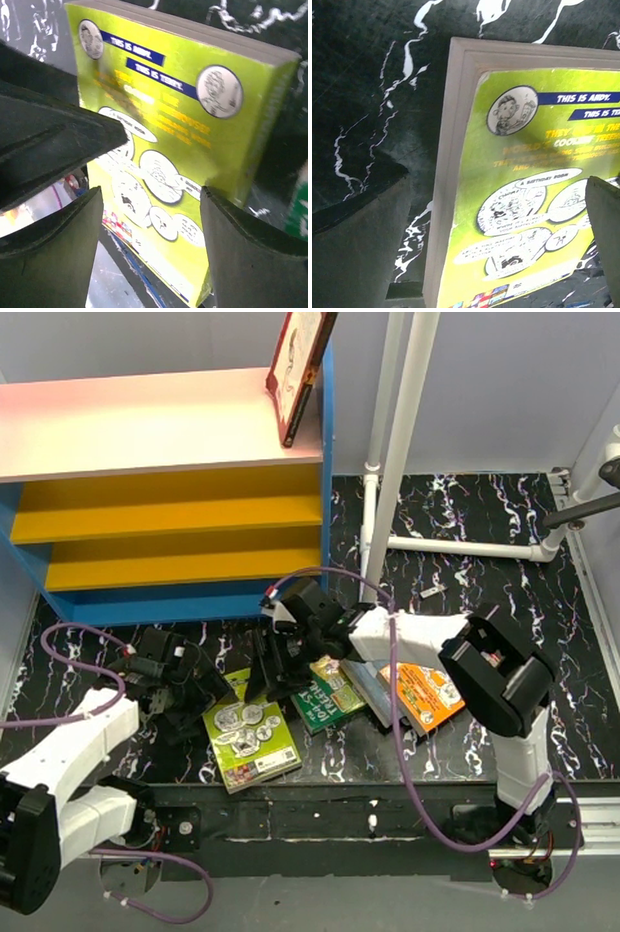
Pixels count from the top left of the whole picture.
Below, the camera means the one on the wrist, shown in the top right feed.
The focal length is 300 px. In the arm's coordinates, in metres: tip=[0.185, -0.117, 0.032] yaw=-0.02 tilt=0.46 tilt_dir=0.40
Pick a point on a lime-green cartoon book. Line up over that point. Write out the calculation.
Lime-green cartoon book: pixel (538, 178)
Where the gripper would land: (497, 181)
Offset right in the picture ≈ 0.020 m
Offset up in the picture ≈ 0.000 m
Picture right, in the arm's axes = (cos(yaw), sin(yaw)) = (cos(-0.02), sin(-0.02)) = (1.000, -0.020)
Picture up, in the arm's axes = (-sin(yaw), cos(yaw)) = (0.020, 1.000)
Move = offset right × picture right + offset up × picture up = 0.020 × (1.000, -0.020) + 0.000 × (0.020, 1.000) = (0.020, 0.000) m
Goal = tip + move = (0.185, -0.117) + (0.020, 0.000) = (0.205, -0.117) m
Distance to move = √(0.020² + 0.000²) = 0.02000 m
Lined up before moving (within 0.02 m)? 0.02000 ≥ 0.02, so no
